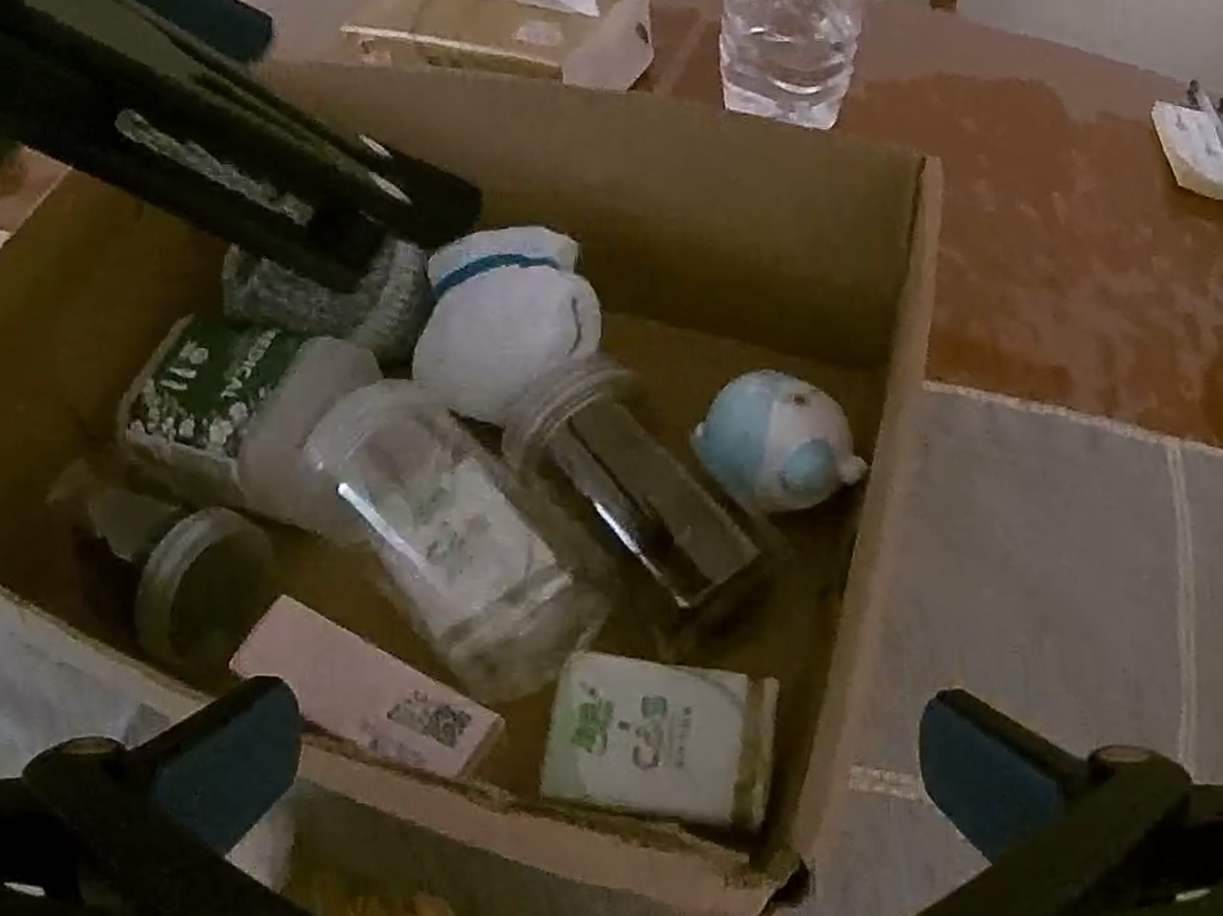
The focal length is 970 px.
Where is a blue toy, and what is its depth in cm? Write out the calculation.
Location: (775, 436)
Edge pixels: (737, 378), (813, 507)
Apparent size = sqrt((813 - 737)**2 + (507 - 378)**2) = 150 px
Physical size ~ 4.8 cm
Depth = focal length * physical size / apparent size = 970 * 4.8 / 150 = 31.0 cm
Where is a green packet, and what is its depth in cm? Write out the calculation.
Location: (659, 734)
Edge pixels: (549, 723), (771, 758)
Apparent size = sqrt((771 - 549)**2 + (758 - 723)**2) = 225 px
Physical size ~ 6.5 cm
Depth = focal length * physical size / apparent size = 970 * 6.5 / 225 = 28.0 cm
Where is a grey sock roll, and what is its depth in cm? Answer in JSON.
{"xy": [387, 300], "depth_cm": 34.2}
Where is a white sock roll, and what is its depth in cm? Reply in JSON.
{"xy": [504, 339], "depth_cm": 31.9}
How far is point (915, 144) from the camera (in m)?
0.457
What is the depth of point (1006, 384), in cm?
36.5
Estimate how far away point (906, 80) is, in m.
0.494
